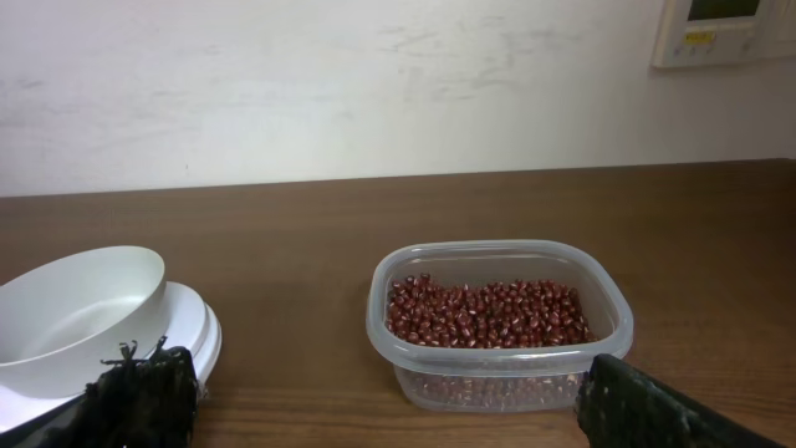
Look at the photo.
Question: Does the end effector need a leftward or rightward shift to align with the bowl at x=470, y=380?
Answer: right

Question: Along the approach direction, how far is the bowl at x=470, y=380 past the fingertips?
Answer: 10.0 centimeters

